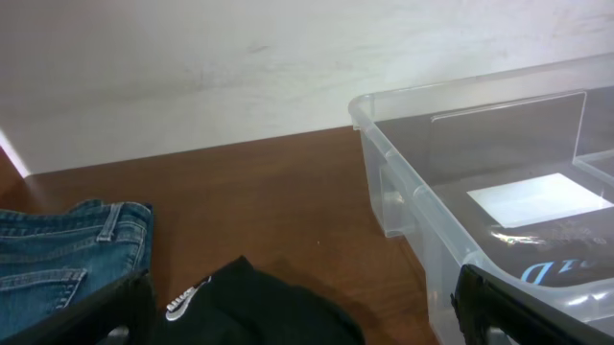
Input: Ranking the surface at (177,123) and the surface at (81,327) by distance from the camera, which comes out farther?
Output: Of the surface at (177,123) and the surface at (81,327), the one with the larger depth is the surface at (177,123).
Input: How far from the surface at (81,327) is the surface at (216,52)? Answer in cm.
Output: Measured point to point, the surface at (216,52) and the surface at (81,327) are 56.2 cm apart.
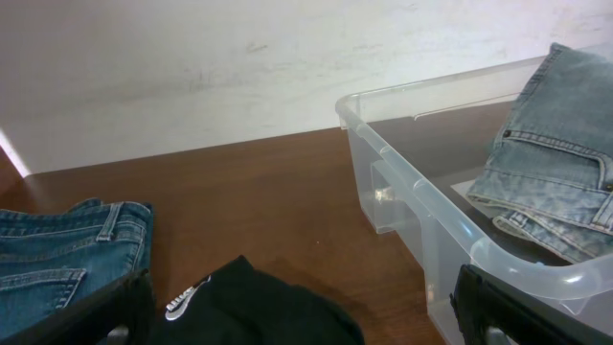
Input: Ranking the surface at (326,311) and the surface at (188,183) by distance from the camera, which comes out farther?
Output: Of the surface at (326,311) and the surface at (188,183), the one with the larger depth is the surface at (188,183).
Input: How far from the surface at (326,311) is the surface at (216,102)? Answer in cm.
Output: Measured point to point, the surface at (216,102) and the surface at (326,311) are 47.4 cm apart.
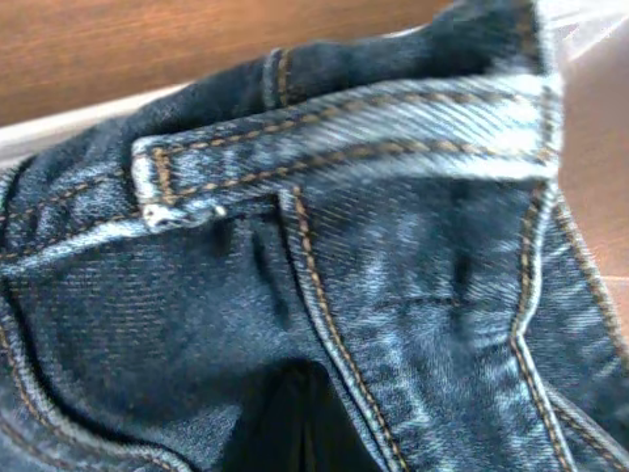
Input: Ranking the surface at (193,50) and the surface at (609,224) by distance from the camera, which comes out farther?
Output: Of the surface at (193,50) and the surface at (609,224), the one with the larger depth is the surface at (609,224).
Input: How far from the surface at (609,224) is the surface at (229,30)? Answer in cm.
Output: Measured point to point, the surface at (229,30) and the surface at (609,224) are 26.1 cm apart.
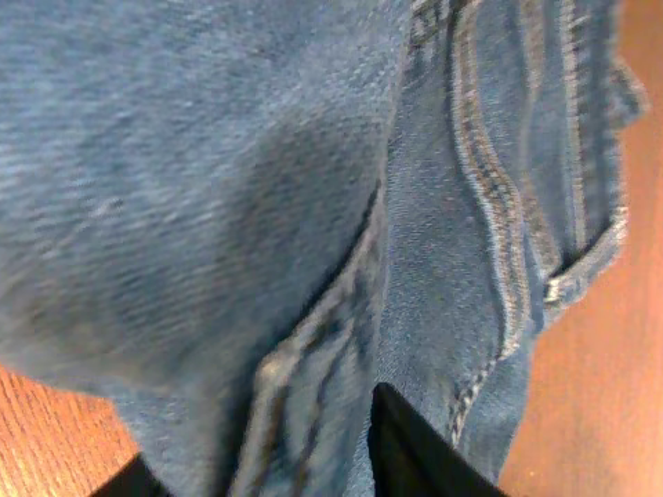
Input: Ranking the surface at (76,417) and the surface at (561,403) by distance from the camera, which comes out farther?
Output: Of the surface at (76,417) and the surface at (561,403), the one with the larger depth is the surface at (561,403).
Input: How far from the surface at (656,314) is the surface at (638,47)? Answer in cm.
Output: Measured point to point, the surface at (638,47) and the surface at (656,314) are 23.1 cm apart.
